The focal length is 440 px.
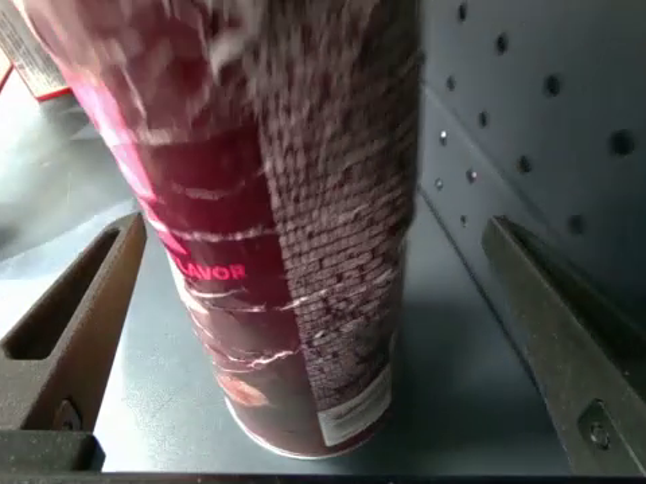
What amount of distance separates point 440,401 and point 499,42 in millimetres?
126

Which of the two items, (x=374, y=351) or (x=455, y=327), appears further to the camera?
(x=455, y=327)

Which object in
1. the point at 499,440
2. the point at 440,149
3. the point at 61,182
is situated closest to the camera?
the point at 499,440

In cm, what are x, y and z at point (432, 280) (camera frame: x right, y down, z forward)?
(4.9, 1.8, 20.7)

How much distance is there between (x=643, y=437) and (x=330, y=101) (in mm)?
72

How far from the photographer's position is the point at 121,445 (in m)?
0.174

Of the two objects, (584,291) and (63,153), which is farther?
(63,153)

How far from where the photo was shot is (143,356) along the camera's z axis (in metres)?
0.198

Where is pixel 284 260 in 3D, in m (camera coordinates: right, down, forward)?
(-0.007, 0.003, 0.082)

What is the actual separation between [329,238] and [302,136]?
22 mm

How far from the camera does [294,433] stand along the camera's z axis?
12.9 centimetres

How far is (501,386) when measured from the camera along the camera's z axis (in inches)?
6.77

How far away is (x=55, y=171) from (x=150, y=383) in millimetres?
196

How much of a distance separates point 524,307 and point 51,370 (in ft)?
0.328

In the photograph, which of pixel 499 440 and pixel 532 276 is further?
pixel 499 440

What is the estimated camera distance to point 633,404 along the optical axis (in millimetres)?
76

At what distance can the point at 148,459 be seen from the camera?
6.69 inches

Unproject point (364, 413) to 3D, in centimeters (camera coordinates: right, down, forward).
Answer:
(1.2, 5.1, 13.1)

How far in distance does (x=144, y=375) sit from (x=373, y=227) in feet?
0.503

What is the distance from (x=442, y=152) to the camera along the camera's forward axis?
0.665 ft

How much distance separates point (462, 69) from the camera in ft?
0.546

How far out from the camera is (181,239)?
7.9cm

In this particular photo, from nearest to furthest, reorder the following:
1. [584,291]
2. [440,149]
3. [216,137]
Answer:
1. [216,137]
2. [584,291]
3. [440,149]
